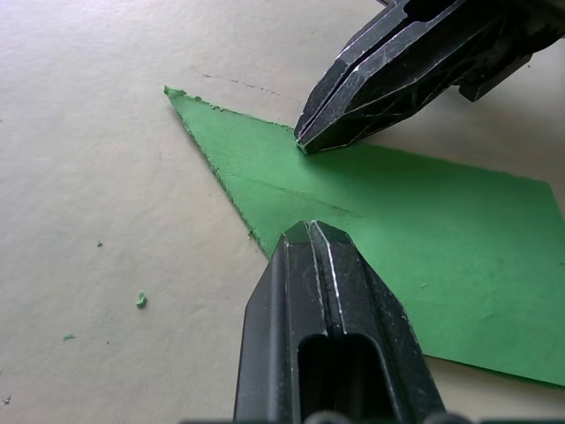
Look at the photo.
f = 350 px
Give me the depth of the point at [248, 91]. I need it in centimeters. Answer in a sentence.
In this image, the depth of the point at [248, 91] is roughly 14 cm.

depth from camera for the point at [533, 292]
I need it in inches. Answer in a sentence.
Measured from the camera, the point at [533, 292] is 4 in away.

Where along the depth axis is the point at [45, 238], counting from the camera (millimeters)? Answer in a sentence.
The point at [45, 238] has a depth from the camera of 97 mm.

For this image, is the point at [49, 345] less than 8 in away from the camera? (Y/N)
Y

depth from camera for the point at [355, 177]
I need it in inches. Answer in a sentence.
Measured from the camera, the point at [355, 177] is 5 in away.

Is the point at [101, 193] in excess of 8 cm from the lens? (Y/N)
Y

